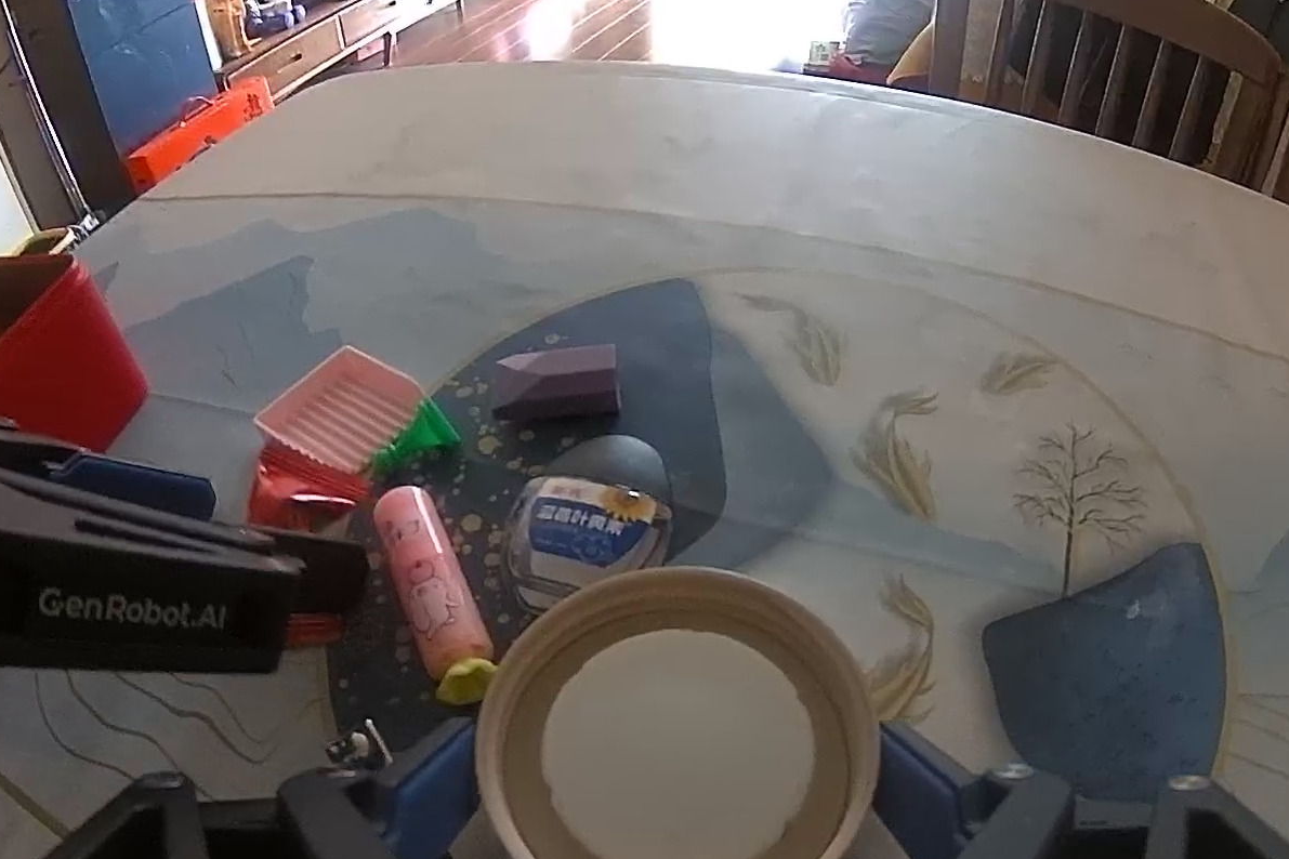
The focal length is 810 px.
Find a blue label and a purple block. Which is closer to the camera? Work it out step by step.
Blue label: at (579, 532), depth ≈ 18.9 cm
Purple block: at (574, 381), depth ≈ 22.4 cm
Comparison: 18.9 < 22.4
Closer: blue label
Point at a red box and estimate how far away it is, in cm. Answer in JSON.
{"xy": [212, 117], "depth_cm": 169.7}
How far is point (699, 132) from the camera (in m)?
0.36
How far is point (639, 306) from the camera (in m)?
0.27
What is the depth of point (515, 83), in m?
0.41
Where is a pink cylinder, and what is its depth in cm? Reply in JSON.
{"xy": [454, 639], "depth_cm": 17.5}
